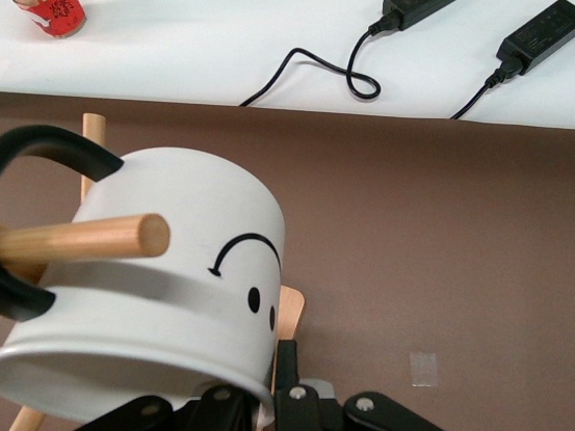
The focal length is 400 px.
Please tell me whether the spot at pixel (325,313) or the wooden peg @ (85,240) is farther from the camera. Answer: The spot at pixel (325,313).
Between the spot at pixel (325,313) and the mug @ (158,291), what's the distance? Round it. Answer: 30 cm.
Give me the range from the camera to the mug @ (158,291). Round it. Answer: 12 cm.
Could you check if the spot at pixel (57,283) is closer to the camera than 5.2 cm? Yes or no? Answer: No.
